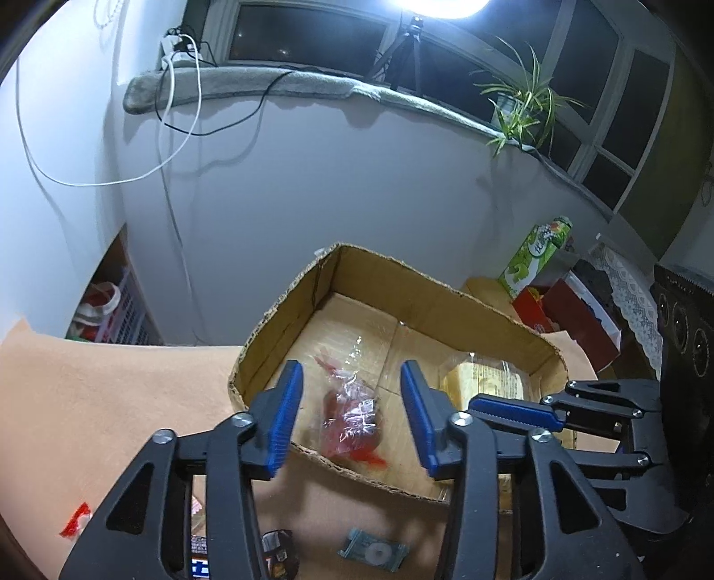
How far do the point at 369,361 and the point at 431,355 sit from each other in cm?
6.7

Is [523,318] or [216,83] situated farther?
[523,318]

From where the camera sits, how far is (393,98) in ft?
1.319

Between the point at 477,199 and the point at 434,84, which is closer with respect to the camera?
the point at 434,84

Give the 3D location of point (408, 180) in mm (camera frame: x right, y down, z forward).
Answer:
(120, -250, 544)

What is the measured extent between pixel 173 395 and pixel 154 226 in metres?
0.502

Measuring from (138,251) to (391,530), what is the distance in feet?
2.377

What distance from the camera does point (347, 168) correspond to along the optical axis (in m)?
0.502

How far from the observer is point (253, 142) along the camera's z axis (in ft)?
1.385

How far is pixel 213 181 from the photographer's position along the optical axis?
45.8 centimetres

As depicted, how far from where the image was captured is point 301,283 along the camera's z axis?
201mm

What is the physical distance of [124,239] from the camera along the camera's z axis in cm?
47.3

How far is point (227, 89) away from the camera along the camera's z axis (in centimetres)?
33.0

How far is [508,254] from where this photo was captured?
787mm

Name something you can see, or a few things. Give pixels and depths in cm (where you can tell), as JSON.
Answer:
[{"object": "open cardboard box", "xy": [400, 267], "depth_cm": 23.9}, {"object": "red wrapper", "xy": [76, 522]}, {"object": "green carton", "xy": [536, 254], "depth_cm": 71.0}, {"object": "red box", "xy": [567, 308], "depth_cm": 61.8}, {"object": "teal packet", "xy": [375, 553]}, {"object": "wrapped bread pack", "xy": [482, 379], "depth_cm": 19.4}]

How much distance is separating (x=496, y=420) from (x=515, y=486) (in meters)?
0.063

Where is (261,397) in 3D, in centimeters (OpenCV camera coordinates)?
(-3.3, 3.6, 9.0)

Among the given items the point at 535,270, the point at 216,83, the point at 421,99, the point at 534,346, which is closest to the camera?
the point at 534,346
